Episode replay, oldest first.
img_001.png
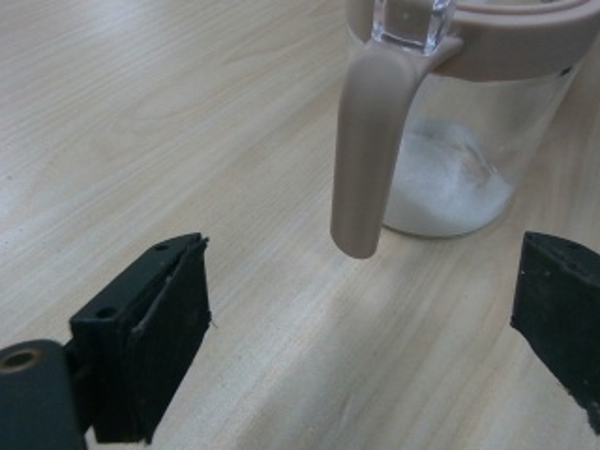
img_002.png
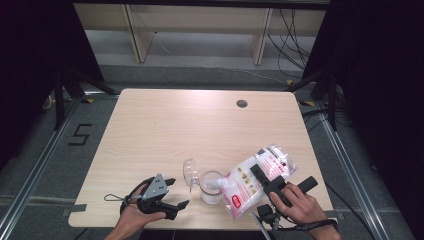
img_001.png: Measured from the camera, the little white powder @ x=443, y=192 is 15 cm away.
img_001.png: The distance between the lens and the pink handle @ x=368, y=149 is 11 cm.
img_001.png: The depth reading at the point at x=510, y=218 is 18 cm.
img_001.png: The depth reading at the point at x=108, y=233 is 19 cm.
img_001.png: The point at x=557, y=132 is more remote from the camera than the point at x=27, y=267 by 4 cm.
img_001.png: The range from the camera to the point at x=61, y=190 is 20 cm.
